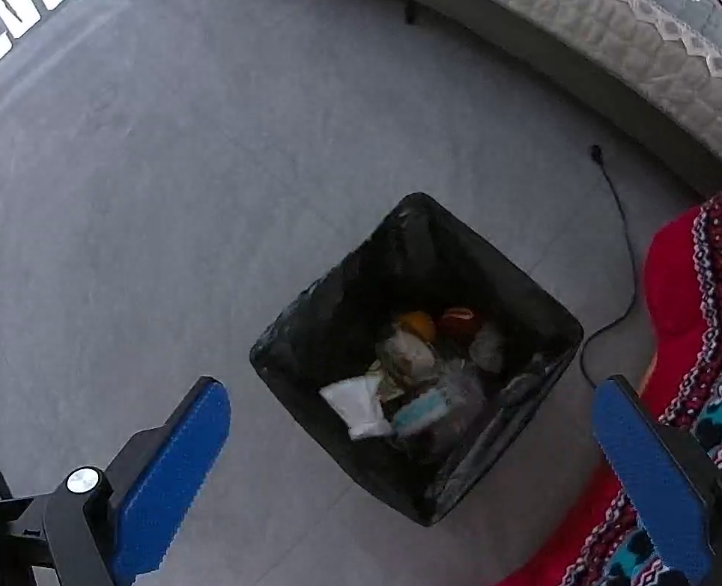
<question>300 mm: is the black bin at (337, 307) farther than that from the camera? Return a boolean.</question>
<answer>true</answer>
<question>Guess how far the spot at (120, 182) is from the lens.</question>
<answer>934 mm</answer>
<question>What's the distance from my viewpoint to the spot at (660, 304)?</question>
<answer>635 mm</answer>
